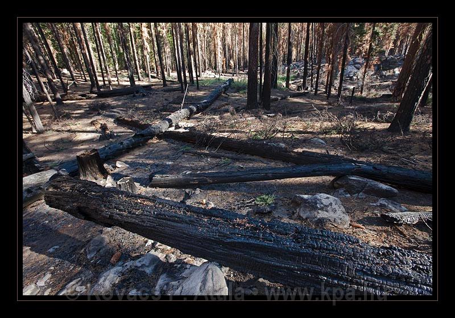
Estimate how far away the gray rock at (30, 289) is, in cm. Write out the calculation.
Endpoints: (23, 289), (40, 289)
True size ~ 20.0 cm
Size in pixels = 40 - 23 = 17 px
Focal length ~ 200 px
Depth = focal length * true size / size in pixels = 200 * 20.0 / 17 = 235.3 cm
